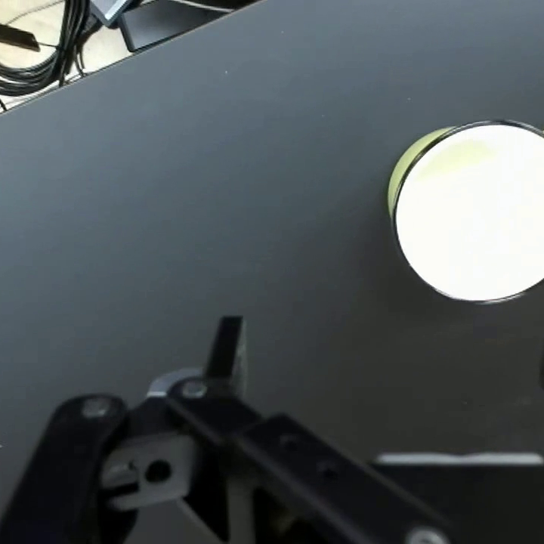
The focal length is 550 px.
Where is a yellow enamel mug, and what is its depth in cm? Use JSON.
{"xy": [488, 214], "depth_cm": 28.7}
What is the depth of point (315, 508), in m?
0.078
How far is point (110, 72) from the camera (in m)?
0.362
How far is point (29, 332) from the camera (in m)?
0.416
